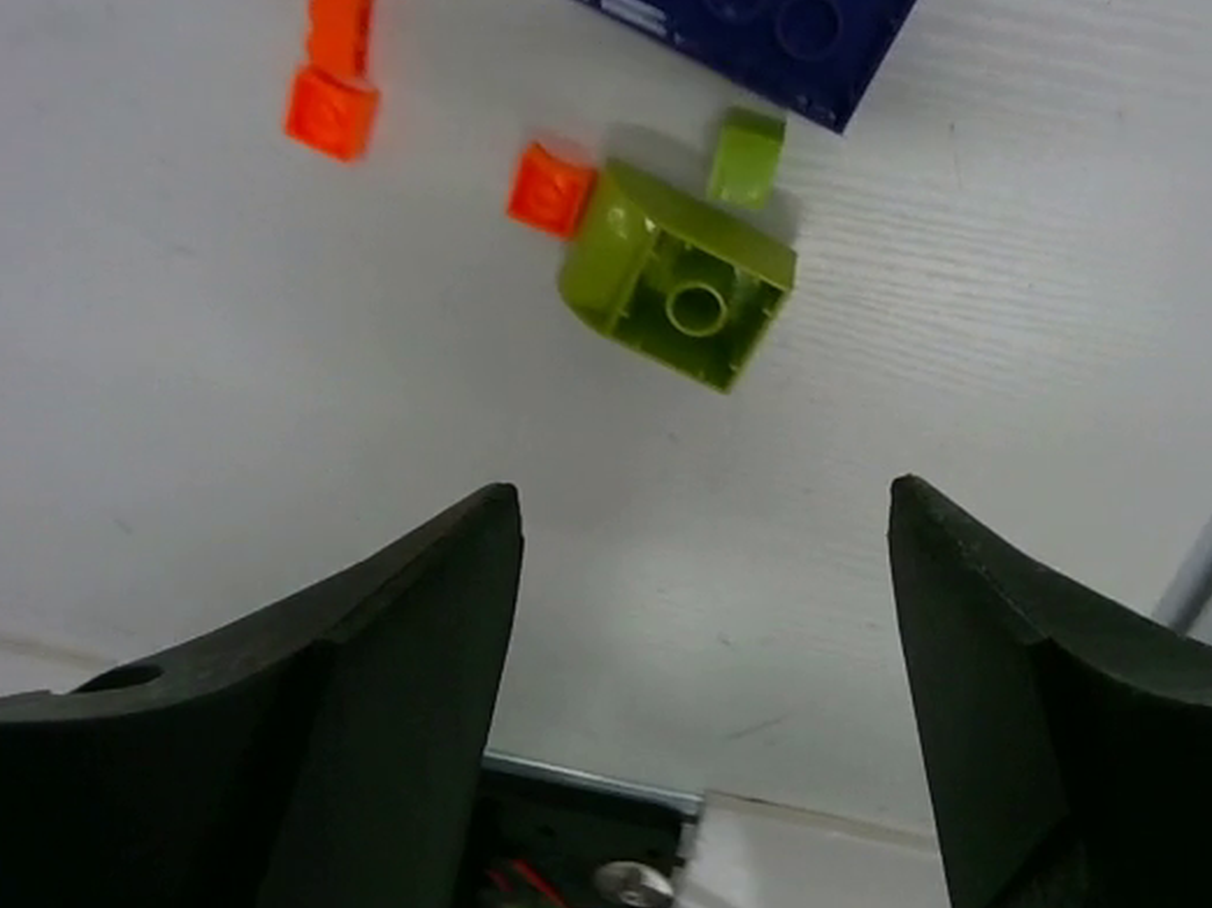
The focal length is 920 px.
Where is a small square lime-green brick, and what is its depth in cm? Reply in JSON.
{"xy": [748, 149], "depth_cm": 18.6}
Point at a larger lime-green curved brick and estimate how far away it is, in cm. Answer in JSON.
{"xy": [672, 277], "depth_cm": 19.7}
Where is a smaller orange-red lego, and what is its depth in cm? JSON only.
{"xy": [553, 189], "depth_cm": 20.2}
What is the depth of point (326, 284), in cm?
23.0
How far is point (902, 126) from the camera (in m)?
0.19
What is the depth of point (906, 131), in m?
0.19
